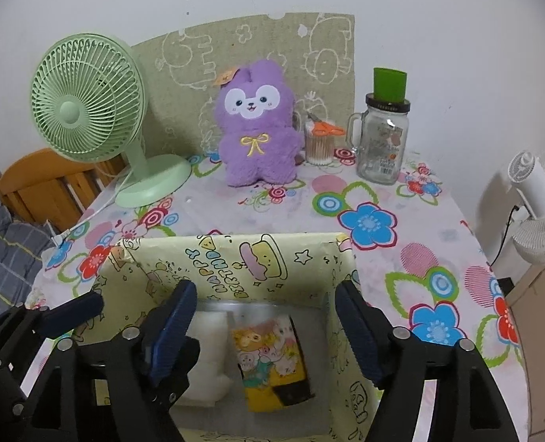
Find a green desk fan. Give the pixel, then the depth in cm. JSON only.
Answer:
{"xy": [89, 109], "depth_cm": 23.2}

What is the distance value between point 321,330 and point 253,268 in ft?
0.284

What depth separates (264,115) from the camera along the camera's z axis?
353 millimetres

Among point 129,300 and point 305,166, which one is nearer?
point 129,300

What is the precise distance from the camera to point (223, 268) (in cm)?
19.5

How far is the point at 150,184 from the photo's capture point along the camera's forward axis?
0.405 m

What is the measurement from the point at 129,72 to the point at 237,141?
0.199 metres

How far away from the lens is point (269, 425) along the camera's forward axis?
0.471 feet

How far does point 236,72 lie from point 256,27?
3.98 inches

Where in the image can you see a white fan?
[544,200]

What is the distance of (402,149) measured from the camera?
33.1 centimetres

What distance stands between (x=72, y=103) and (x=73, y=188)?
1.662ft

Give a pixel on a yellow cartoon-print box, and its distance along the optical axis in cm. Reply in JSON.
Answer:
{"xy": [267, 255], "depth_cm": 18.3}

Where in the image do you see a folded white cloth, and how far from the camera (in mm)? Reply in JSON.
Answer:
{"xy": [208, 362], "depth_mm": 165}

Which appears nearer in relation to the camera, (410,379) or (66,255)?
(410,379)

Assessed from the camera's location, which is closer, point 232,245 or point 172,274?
point 232,245

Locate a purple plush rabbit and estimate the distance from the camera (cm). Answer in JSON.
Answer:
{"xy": [257, 125], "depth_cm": 35.4}

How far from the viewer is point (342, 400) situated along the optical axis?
4.68 inches

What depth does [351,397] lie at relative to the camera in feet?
0.345

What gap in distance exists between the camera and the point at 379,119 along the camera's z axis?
31.5 centimetres

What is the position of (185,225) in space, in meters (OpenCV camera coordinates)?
(-0.129, 0.006, 0.346)

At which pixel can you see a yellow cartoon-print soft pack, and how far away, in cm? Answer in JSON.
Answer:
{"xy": [271, 362], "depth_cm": 16.3}

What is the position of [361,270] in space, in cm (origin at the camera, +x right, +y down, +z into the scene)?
(10.2, 5.6, 26.0)
